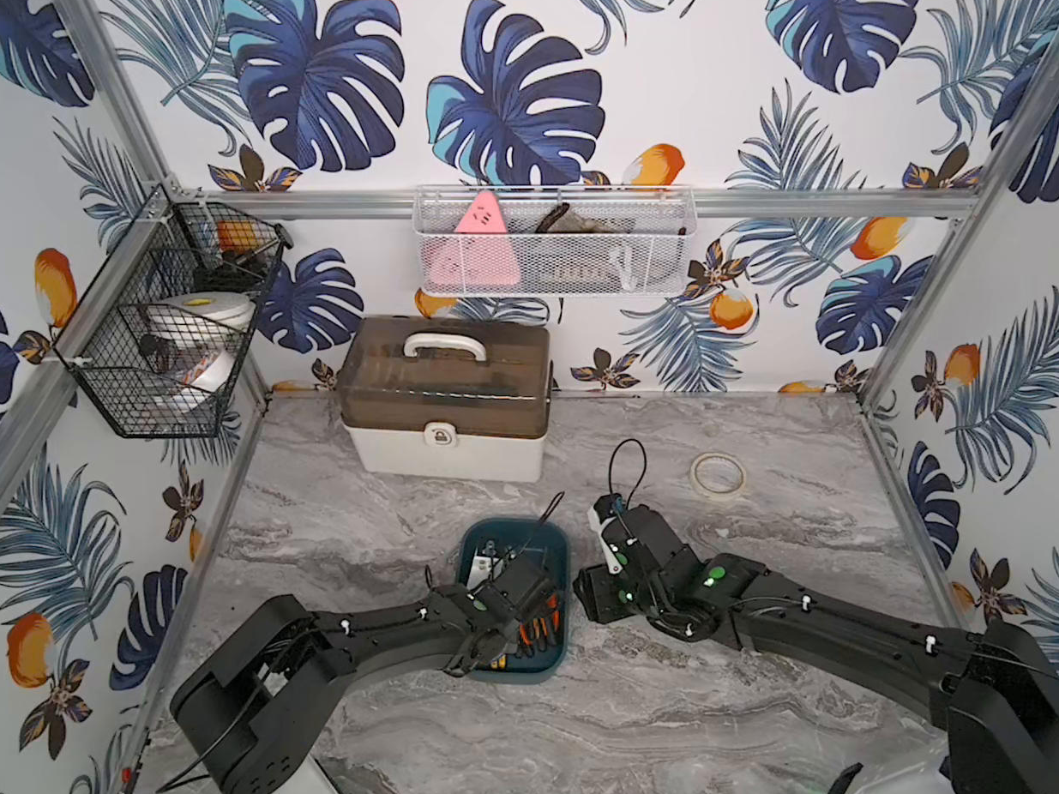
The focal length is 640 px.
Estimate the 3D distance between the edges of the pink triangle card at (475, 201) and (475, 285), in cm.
11.5
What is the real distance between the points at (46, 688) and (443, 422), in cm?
58.0
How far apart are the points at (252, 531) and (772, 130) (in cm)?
98.6
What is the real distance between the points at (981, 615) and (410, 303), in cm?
103.2
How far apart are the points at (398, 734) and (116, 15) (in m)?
0.960
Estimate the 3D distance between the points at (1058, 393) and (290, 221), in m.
1.096
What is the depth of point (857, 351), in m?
1.186
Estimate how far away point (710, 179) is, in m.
0.942
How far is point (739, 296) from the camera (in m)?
1.094
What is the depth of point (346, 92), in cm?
84.2
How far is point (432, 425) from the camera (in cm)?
97.6
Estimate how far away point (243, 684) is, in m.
0.482
